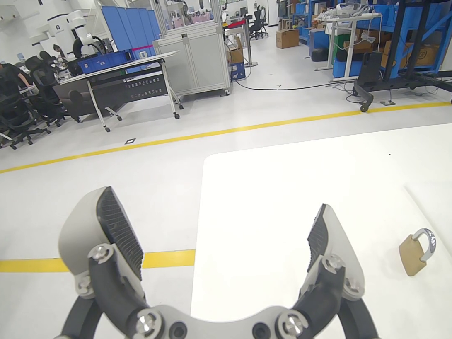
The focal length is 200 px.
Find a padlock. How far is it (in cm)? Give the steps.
Position in the image: (417, 253)
Endpoints: (405, 239), (427, 260)
Span in the image = sqrt((427 - 405)^2 + (260 - 239)^2) = 30 px
Actual span ≈ 3.8 cm
Depth = focal length * actual span / span in the image = 200 * 3.8 / 30 = 25.3 cm
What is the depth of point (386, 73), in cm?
198.5
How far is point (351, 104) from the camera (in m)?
2.157
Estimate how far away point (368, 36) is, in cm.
237.9
